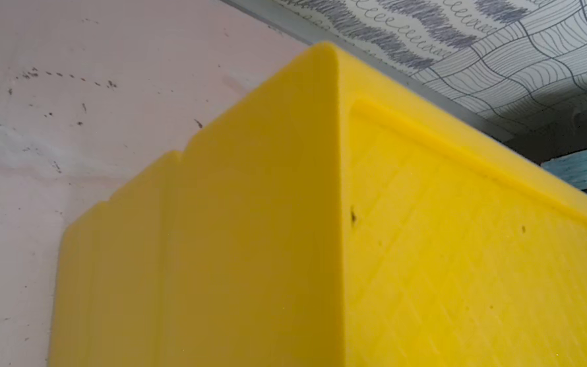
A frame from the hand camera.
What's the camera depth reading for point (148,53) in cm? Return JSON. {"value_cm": 32.9}
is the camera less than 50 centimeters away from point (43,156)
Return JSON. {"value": true}
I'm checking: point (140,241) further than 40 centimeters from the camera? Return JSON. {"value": false}
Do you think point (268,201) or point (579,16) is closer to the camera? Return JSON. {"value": "point (268,201)"}
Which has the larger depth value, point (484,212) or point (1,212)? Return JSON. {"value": "point (1,212)"}
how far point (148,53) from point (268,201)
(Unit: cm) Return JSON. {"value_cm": 26.0}
